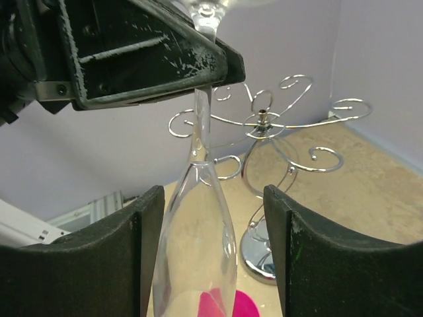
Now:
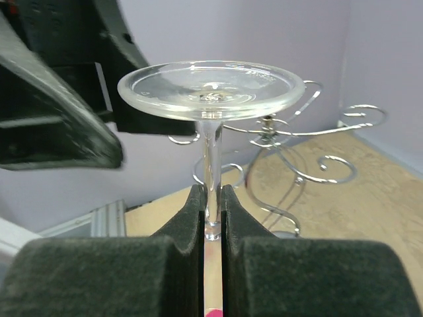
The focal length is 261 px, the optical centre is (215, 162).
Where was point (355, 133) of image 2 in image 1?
[346, 124]
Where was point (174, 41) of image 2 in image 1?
hidden
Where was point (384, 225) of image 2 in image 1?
[371, 210]
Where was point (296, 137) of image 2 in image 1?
[289, 129]
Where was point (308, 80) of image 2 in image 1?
[299, 75]
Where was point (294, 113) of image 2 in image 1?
[287, 107]
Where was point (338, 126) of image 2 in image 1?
[328, 117]
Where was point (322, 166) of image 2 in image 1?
[313, 156]
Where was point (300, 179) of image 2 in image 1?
[292, 168]
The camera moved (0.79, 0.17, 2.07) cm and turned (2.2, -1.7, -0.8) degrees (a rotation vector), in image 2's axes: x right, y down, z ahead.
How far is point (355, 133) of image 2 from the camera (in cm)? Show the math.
Same point in image 1: (346, 124)
Lens distortion: small
With the camera's turn undone = (346, 124) rotated by (-2.2, 1.7, 0.8) degrees = (356, 136)
Shift in y = 136 - 133 = 3 px, too small to triangulate
Depth ~ 78.8 cm
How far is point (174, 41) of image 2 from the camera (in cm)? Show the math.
Same point in image 1: hidden, so can't triangulate
Depth ~ 57.7 cm
